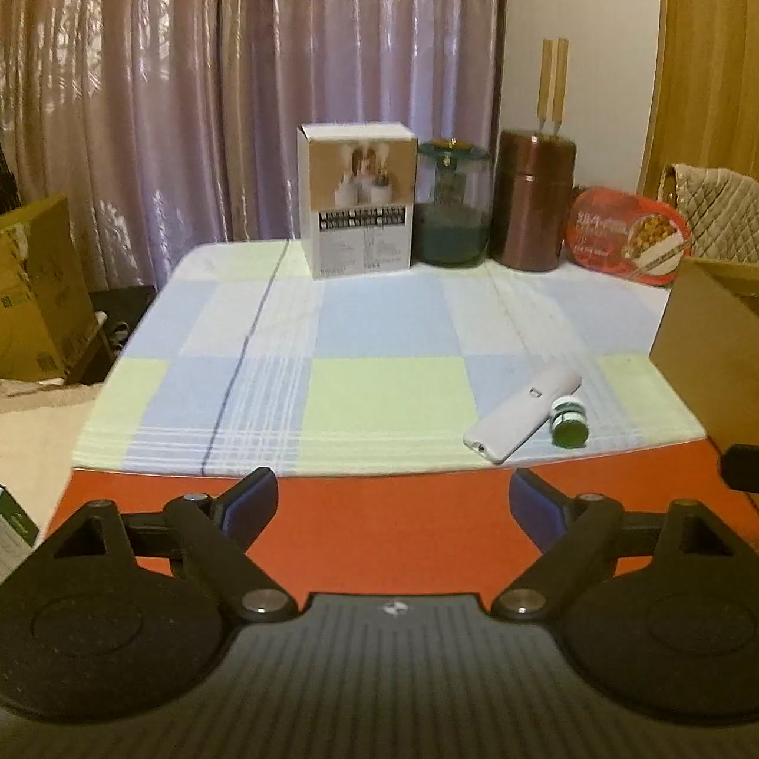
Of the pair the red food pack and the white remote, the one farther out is the red food pack.
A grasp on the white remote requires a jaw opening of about 4 cm.
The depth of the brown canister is 51 cm.
